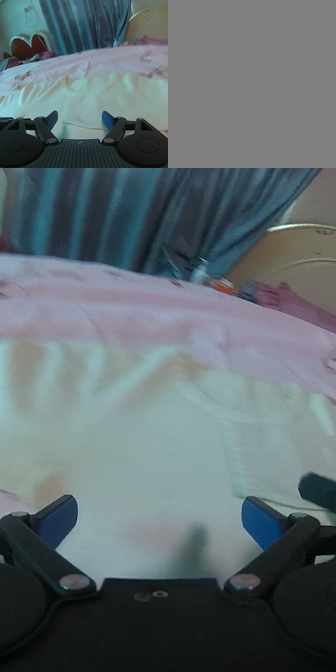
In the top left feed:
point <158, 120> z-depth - 5.6 inches
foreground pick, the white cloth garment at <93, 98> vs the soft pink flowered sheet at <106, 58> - the white cloth garment
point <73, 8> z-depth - 43.2 inches
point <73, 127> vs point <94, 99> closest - point <73, 127>
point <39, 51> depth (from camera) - 63.9 inches
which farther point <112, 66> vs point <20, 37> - point <20, 37>
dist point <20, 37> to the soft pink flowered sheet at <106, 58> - 76.2 inches
